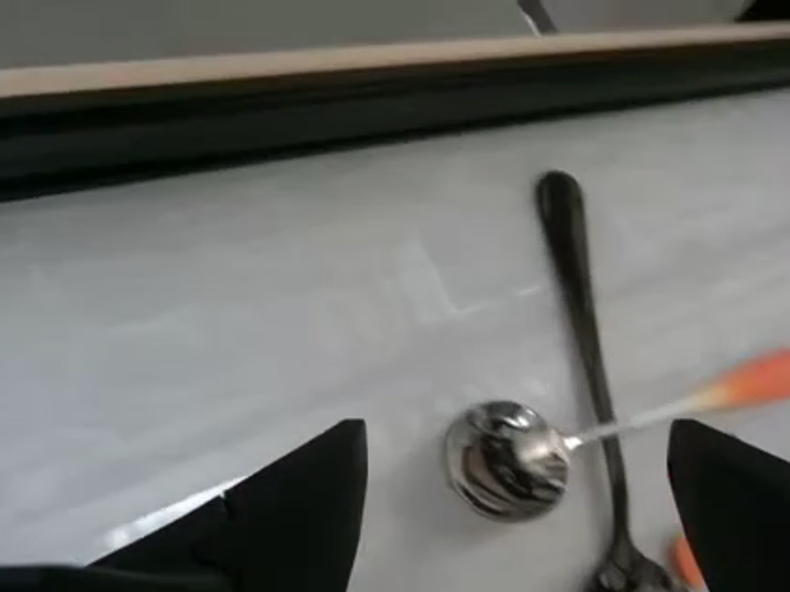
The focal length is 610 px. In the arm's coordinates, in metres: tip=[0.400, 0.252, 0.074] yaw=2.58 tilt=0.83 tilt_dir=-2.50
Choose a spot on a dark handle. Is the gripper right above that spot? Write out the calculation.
Dark handle: pixel (559, 193)
Spot straight below the gripper: (410, 504)
Gap right in the picture ≈ 0.051 m
Gap up in the picture ≈ 0.114 m
Picture right, in the arm's axes = (cos(yaw), sin(yaw)) = (cos(2.58), sin(2.58)) = (-0.846, 0.533)
Picture up, in the arm's axes = (-sin(yaw), cos(yaw)) = (-0.533, -0.846)
Move = gap right · picture right + gap up · picture up = 0.051 · (-0.846, 0.533) + 0.114 · (-0.533, -0.846) = (-0.104, -0.069) m
New position = tip + move = (0.400, 0.252) + (-0.104, -0.069) = (0.296, 0.183) m
Length of the move = √((-0.104)² + (-0.069)²) = 0.125 m
Lined up (within 0.02 m)? 0.125 ≥ 0.02, so no
